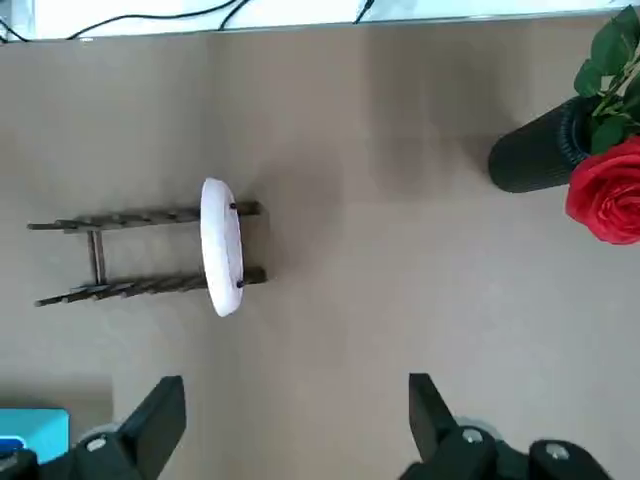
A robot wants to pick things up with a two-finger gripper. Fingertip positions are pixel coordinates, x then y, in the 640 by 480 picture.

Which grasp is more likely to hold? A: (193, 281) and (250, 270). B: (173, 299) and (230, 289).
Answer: A

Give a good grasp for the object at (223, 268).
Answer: [[200, 249], [239, 247]]

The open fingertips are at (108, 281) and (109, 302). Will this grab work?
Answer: Yes

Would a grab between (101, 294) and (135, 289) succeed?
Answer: No

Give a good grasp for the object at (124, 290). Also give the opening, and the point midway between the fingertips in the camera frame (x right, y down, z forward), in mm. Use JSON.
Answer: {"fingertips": [[124, 278], [126, 303]], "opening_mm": 40, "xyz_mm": [-313, 79, 615]}

